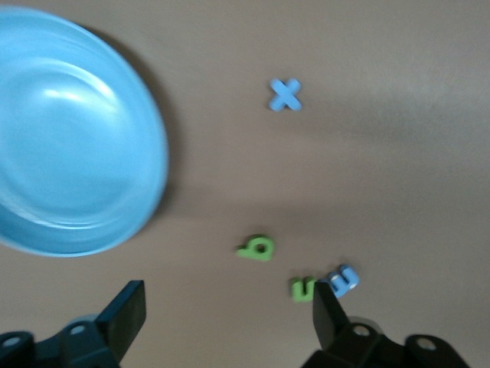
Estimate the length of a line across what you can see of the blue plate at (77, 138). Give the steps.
Physical span ≈ 18.4 cm
Edges: (84, 29), (84, 254)
Span in pixels = 254 - 29 = 225 px
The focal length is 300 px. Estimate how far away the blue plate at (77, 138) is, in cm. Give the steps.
Depth = focal length × physical span / span in pixels = 300 × 18.4 / 225 = 24.5 cm
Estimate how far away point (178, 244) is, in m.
0.29
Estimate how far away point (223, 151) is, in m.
0.26
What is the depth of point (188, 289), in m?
0.31
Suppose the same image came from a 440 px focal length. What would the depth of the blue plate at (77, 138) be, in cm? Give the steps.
Depth = focal length × physical span / span in pixels = 440 × 18.4 / 225 = 36.0 cm
